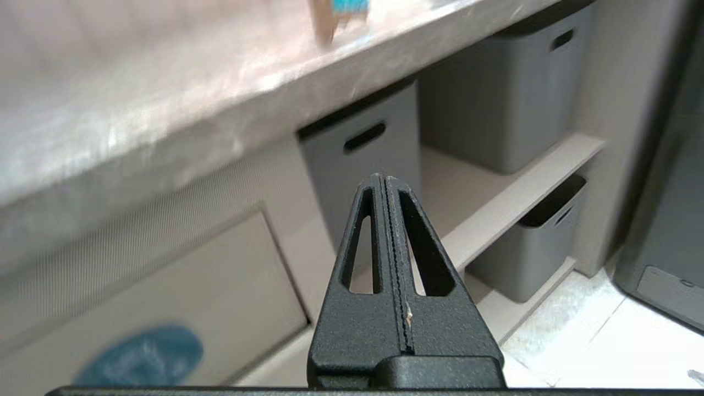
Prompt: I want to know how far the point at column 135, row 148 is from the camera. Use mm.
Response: About 217 millimetres.

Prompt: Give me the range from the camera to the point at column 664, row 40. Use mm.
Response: Around 635 millimetres.

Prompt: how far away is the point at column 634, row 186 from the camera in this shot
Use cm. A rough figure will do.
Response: It's roughly 85 centimetres from the lens.

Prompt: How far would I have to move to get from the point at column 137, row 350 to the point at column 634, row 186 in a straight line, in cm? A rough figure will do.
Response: They're about 104 centimetres apart.

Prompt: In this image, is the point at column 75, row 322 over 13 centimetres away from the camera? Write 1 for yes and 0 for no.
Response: 1

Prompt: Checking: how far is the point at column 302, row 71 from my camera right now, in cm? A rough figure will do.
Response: About 26 centimetres from the camera.

